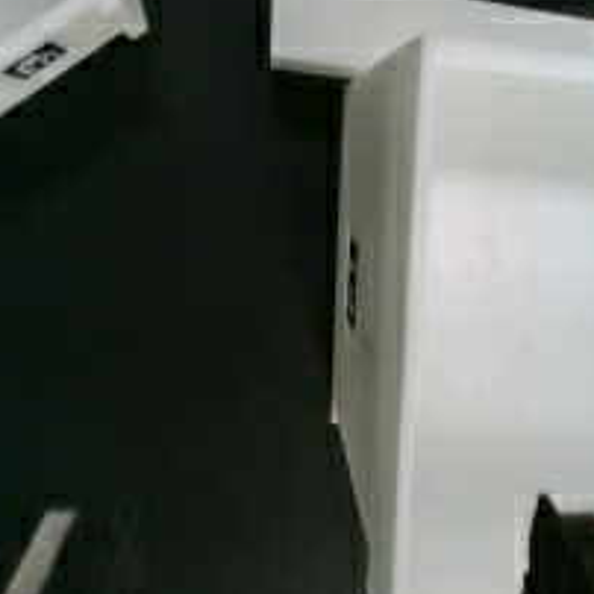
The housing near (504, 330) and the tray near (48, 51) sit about 18.5 cm from each other.
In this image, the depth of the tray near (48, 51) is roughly 19.3 cm.
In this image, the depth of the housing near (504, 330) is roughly 14.6 cm.
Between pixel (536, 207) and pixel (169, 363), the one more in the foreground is pixel (536, 207).
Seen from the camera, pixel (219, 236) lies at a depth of 23.7 cm.
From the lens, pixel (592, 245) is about 14.5 cm away.
